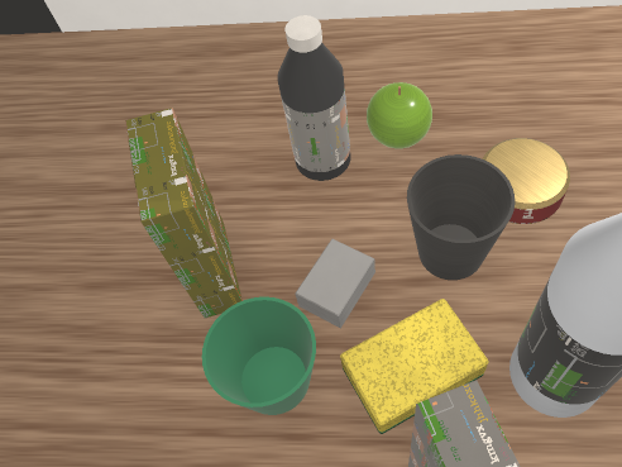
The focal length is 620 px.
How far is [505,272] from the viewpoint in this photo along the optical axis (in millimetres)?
573

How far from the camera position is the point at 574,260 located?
0.357 meters

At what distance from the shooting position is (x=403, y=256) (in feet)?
1.948

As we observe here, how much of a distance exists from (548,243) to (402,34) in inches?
12.67

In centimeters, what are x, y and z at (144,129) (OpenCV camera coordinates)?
(-12.7, -8.0, 48.0)

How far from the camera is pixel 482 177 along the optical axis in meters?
0.539

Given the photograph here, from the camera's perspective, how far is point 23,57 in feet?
2.625

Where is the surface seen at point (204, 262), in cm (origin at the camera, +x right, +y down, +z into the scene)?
(-8.6, 2.4, 50.2)

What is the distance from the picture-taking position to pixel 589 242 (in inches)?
13.70

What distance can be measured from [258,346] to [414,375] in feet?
0.463

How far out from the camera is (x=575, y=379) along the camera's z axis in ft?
1.383

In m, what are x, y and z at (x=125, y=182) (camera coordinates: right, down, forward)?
(-0.200, -0.055, 0.678)

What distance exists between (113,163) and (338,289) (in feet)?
1.015

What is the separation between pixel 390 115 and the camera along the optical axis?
0.613 metres

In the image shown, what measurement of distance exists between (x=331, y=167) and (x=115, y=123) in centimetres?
27.0

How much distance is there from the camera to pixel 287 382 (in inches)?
21.21
